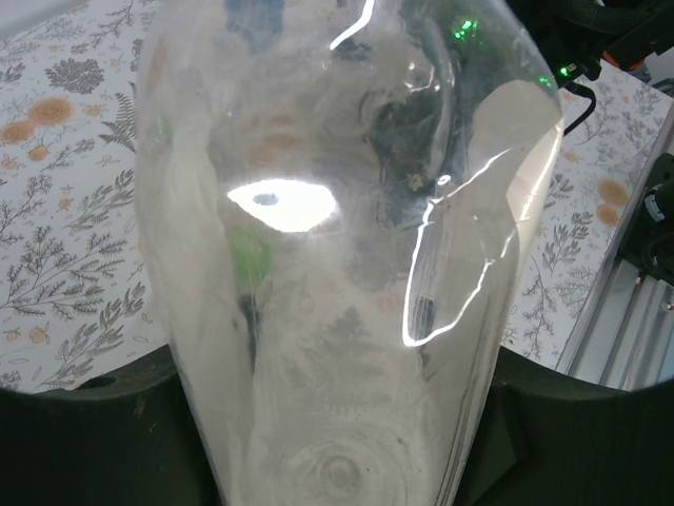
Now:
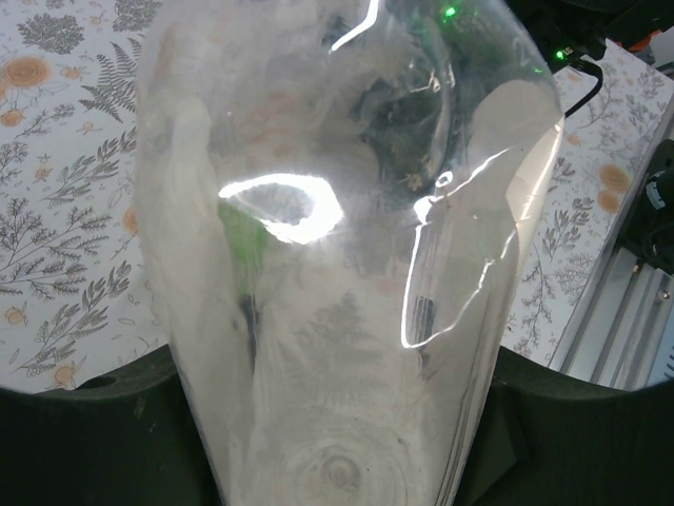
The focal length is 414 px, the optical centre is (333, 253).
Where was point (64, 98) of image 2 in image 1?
[86, 134]
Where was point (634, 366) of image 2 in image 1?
[639, 378]
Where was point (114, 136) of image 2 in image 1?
[130, 167]
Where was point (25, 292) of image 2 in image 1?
[48, 313]
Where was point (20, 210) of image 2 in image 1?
[44, 237]
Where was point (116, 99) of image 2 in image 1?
[132, 133]
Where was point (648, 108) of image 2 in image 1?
[644, 123]
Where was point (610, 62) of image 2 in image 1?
[605, 81]
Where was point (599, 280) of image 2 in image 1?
[601, 293]
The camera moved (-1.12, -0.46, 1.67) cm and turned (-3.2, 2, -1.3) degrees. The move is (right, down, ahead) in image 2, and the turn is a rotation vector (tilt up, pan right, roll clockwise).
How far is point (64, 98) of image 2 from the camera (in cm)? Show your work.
Same point in image 1: (86, 134)
Lens distortion: small
With the camera's turn undone = (86, 134) rotated by (3.2, -2, 1.3) degrees = (64, 100)
Shift in y = 100 - 98 = 2 px, too small to triangulate
Estimated depth ≈ 40.3 cm
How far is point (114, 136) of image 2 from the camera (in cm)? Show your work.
Same point in image 1: (130, 167)
Lens distortion: small
With the camera's turn undone = (130, 167) rotated by (3.2, -2, 1.3) degrees = (111, 136)
Shift in x = 111 - 114 = -3 px, too small to triangulate
Estimated depth ≈ 39.6 cm
